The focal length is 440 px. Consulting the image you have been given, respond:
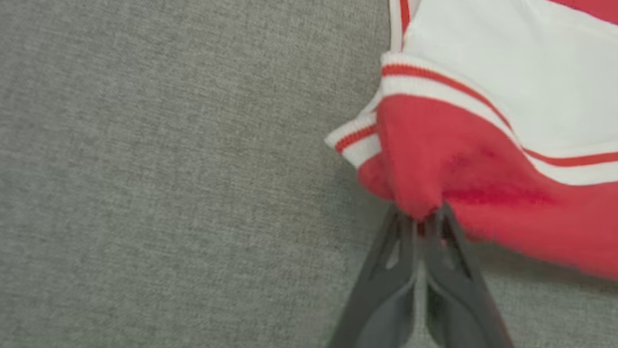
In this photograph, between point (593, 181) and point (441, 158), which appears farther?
point (593, 181)

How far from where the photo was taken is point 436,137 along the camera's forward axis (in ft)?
0.345

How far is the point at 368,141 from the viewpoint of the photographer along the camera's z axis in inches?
4.59

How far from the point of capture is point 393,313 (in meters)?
0.071

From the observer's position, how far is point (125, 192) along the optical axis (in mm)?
142

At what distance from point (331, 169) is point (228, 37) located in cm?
5.8

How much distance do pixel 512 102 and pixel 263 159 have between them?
0.096 m

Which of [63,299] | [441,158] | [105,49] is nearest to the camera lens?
[441,158]

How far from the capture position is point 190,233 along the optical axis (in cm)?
14.1

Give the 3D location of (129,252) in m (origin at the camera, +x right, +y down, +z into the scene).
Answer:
(-0.050, 0.023, 0.138)

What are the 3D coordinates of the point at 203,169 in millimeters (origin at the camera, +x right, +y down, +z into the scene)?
(-32, -1, 147)

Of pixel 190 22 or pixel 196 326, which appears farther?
pixel 190 22

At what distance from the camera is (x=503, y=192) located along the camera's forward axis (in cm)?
12.5

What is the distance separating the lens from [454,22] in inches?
6.54

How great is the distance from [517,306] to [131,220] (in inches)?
5.19

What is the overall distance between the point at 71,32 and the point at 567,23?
0.194 metres

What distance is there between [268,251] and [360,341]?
0.080m

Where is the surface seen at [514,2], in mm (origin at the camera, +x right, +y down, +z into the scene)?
(90, -76, 181)

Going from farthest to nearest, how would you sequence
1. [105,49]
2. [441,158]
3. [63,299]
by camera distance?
1. [105,49]
2. [63,299]
3. [441,158]

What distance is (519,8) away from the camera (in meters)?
0.181

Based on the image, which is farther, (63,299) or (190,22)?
(190,22)

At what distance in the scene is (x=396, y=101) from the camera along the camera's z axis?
4.20 inches

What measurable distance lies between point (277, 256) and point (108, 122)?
0.064m
